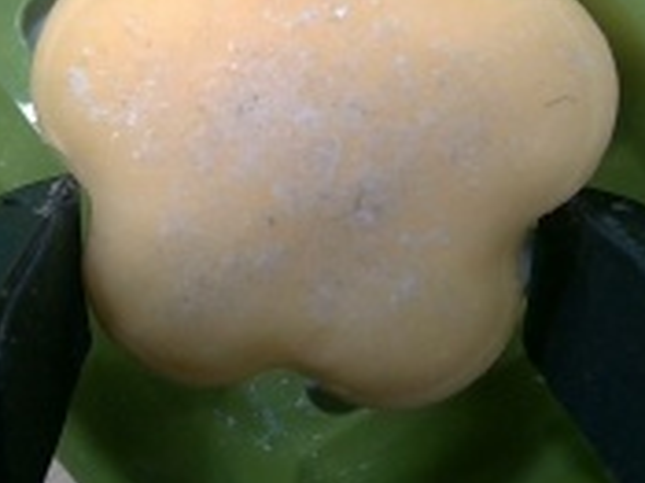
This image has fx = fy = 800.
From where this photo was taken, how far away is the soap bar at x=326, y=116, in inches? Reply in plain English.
The soap bar at x=326, y=116 lies at roughly 2.9 inches from the camera.

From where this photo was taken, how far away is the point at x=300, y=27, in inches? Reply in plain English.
The point at x=300, y=27 lies at roughly 2.9 inches from the camera.

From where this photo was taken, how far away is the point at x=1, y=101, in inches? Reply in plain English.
The point at x=1, y=101 lies at roughly 4.5 inches from the camera.

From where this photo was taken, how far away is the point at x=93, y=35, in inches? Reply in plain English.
The point at x=93, y=35 lies at roughly 2.9 inches from the camera.

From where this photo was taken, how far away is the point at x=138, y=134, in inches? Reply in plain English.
The point at x=138, y=134 lies at roughly 2.9 inches from the camera.

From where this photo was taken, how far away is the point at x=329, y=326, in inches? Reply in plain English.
The point at x=329, y=326 lies at roughly 3.1 inches from the camera.

